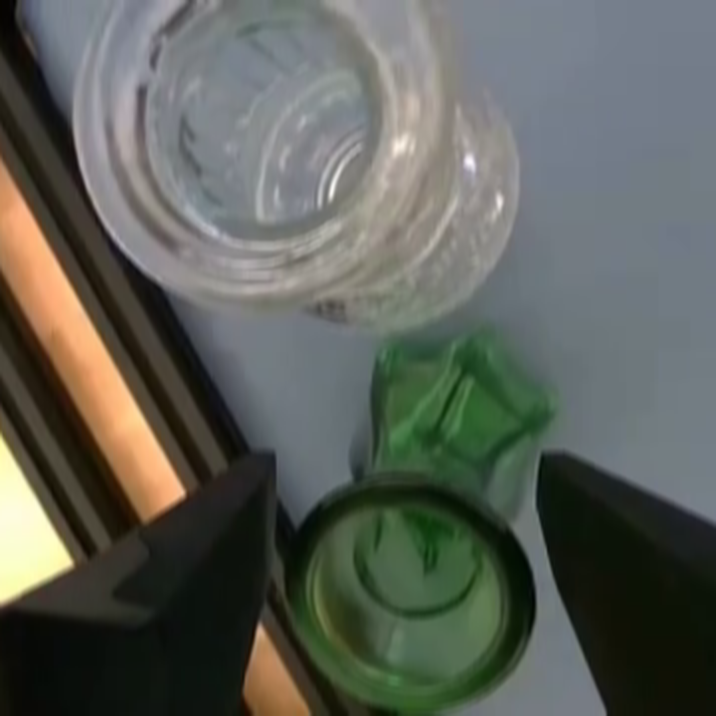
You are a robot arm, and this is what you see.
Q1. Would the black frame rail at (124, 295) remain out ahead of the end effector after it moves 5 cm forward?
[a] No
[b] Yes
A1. [b]

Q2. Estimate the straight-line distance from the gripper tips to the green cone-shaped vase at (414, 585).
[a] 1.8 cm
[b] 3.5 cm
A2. [a]

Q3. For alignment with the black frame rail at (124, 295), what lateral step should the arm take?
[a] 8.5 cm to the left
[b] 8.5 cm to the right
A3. [a]

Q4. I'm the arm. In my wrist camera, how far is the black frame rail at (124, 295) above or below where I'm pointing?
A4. 0.3 cm up

